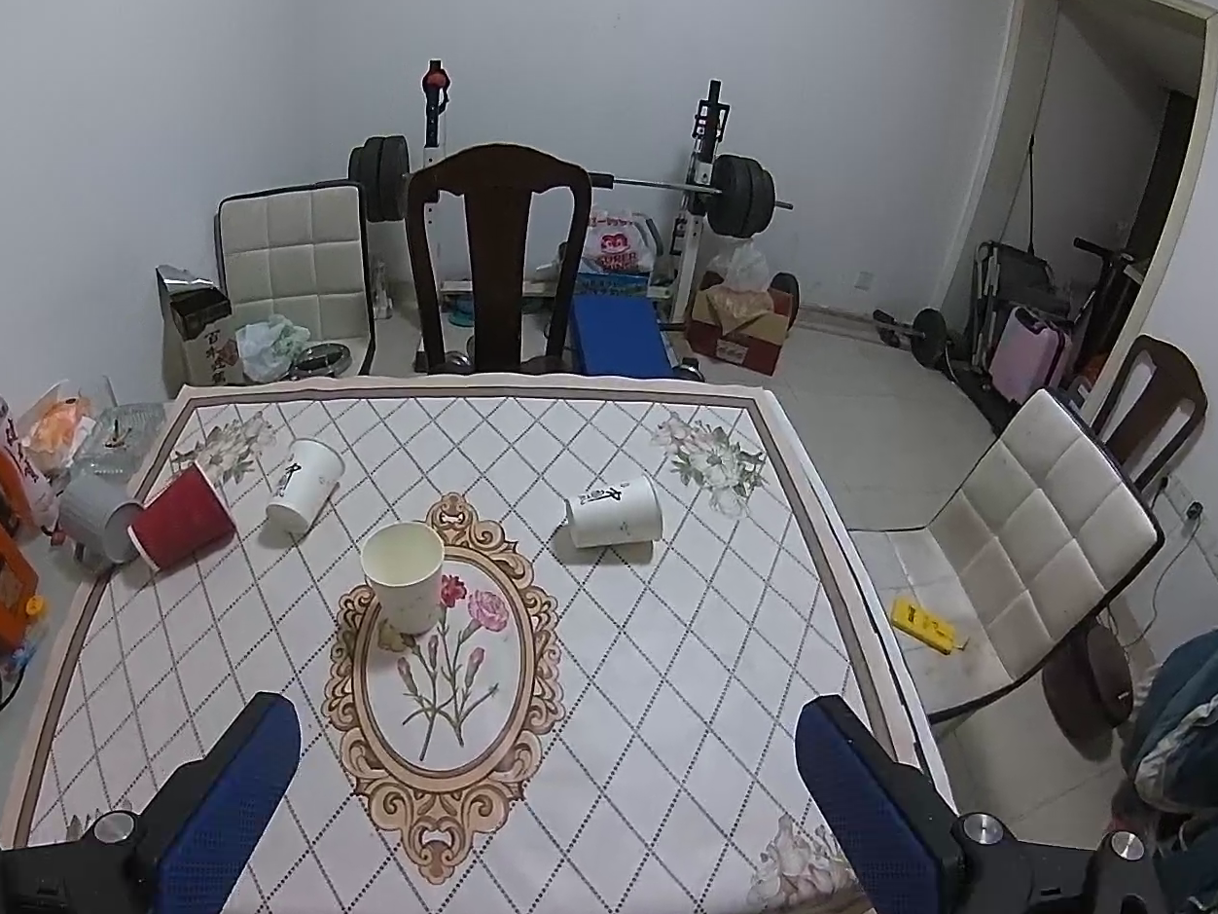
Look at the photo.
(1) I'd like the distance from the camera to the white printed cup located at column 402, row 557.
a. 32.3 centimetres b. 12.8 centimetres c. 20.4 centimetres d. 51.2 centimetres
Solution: d
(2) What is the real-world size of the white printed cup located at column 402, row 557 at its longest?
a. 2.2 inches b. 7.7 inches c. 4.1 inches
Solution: c
